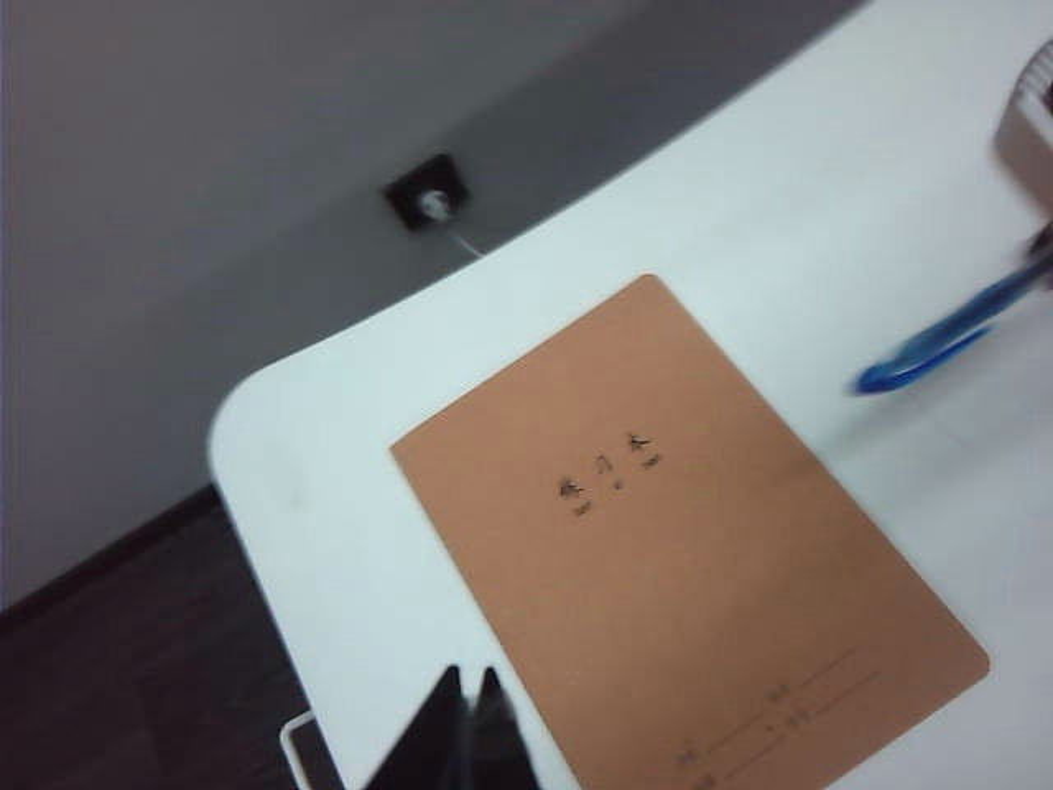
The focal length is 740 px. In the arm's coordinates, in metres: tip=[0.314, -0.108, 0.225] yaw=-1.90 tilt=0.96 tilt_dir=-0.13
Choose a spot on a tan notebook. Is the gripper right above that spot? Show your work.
Tan notebook: at (711, 624)
Going straight down, the gripper lands at: (681, 731)
Gap right in the picture ~ 0.017 m
Gap up in the picture ~ 0.046 m
Picture right, in the arm's axes = (cos(yaw), sin(yaw)) = (cos(-1.90), sin(-1.90)) = (-0.323, -0.946)
Picture up, in the arm's axes = (-sin(yaw), cos(yaw)) = (0.946, -0.323)
Move = gap right * picture right + gap up * picture up = 0.017 * (-0.323, -0.946) + 0.046 * (0.946, -0.323) = (0.038, -0.031) m
Target = tip + move = (0.314, -0.108) + (0.038, -0.031) = (0.352, -0.139) m
Length of the move = sqrt(0.038**2 + (-0.031)**2) = 0.049 m
Lined up (within 0.02 m)? 0.049 >= 0.02, so no
